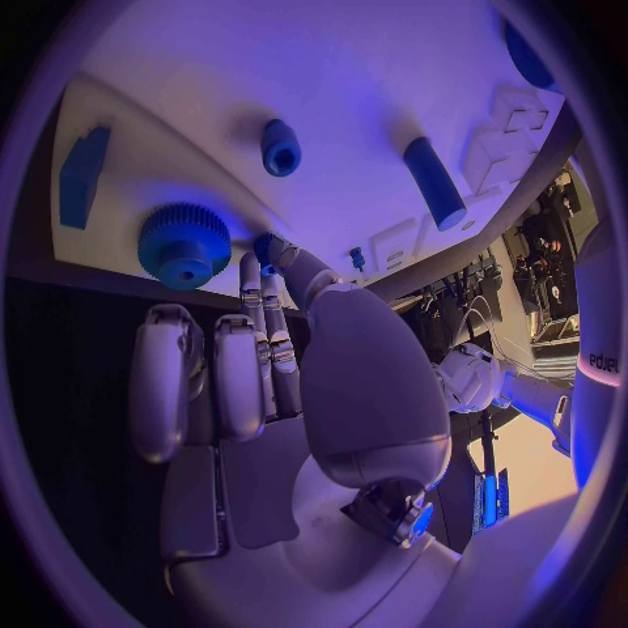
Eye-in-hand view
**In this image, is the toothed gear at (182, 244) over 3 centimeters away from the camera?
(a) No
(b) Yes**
b

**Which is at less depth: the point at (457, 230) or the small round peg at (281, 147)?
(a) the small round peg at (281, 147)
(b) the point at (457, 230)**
a

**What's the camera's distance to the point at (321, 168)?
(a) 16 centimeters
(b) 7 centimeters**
b

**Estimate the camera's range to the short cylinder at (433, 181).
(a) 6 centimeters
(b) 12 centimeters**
a

